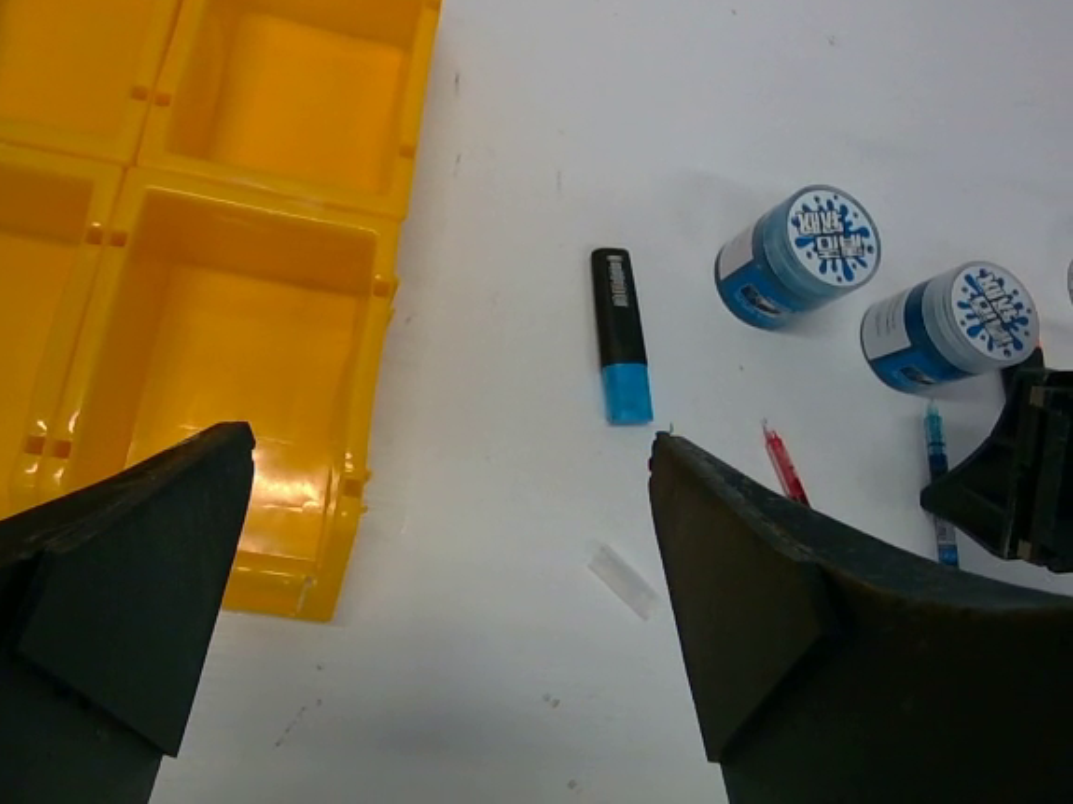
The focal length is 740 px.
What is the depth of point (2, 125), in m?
0.304
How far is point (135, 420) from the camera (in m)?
0.358
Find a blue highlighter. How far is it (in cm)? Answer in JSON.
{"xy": [614, 291], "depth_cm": 42.6}
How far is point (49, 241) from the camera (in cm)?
36.7
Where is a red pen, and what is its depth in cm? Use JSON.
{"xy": [777, 454], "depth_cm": 43.4}
